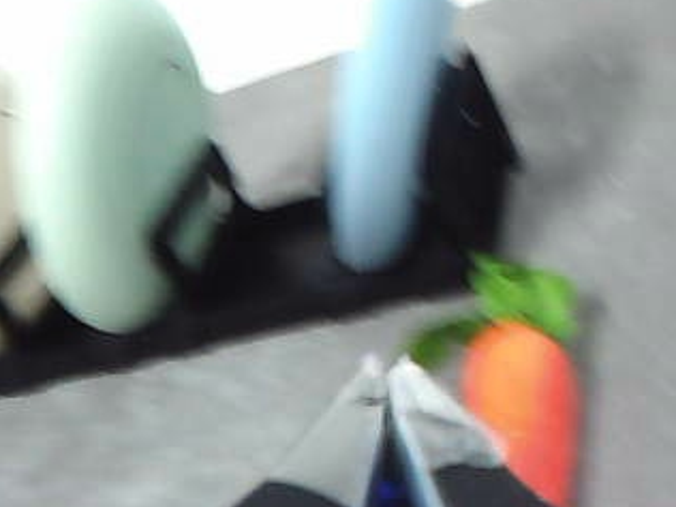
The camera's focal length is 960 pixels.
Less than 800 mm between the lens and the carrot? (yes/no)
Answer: yes
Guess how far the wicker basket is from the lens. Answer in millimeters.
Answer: not found
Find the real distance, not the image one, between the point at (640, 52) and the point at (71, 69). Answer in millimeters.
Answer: about 350 mm
